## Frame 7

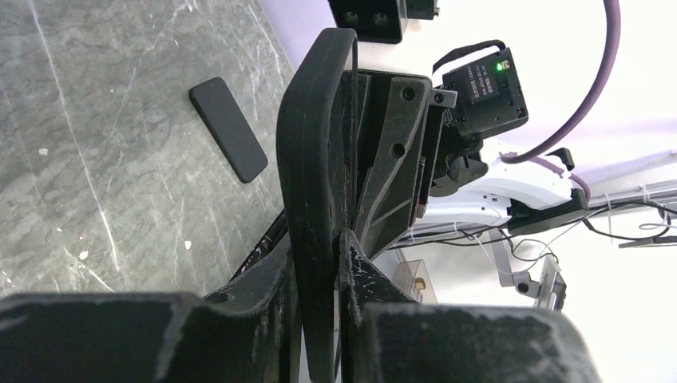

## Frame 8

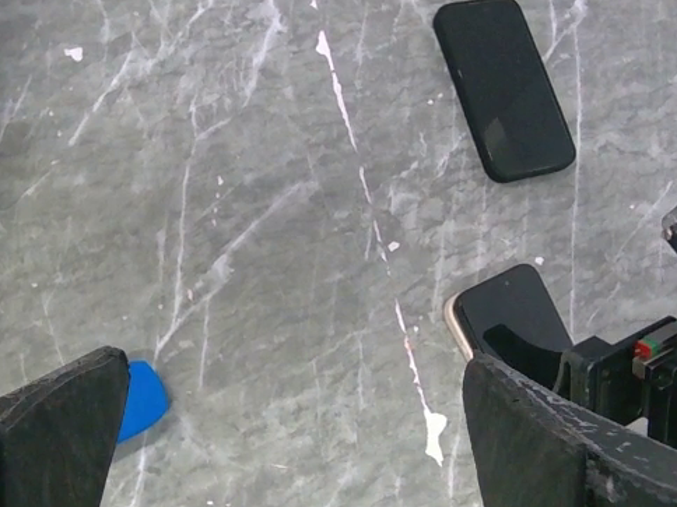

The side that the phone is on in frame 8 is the right.
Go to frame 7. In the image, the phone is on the left.
